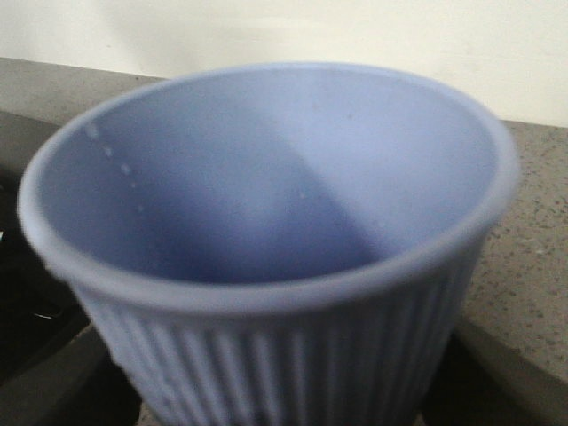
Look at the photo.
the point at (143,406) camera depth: 4.0 inches
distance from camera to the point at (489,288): 7.0 inches
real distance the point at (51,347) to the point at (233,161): 5.0 inches
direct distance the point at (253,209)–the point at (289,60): 9.1 inches
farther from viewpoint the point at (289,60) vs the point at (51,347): the point at (289,60)
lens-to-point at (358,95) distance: 4.1 inches
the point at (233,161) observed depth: 4.6 inches
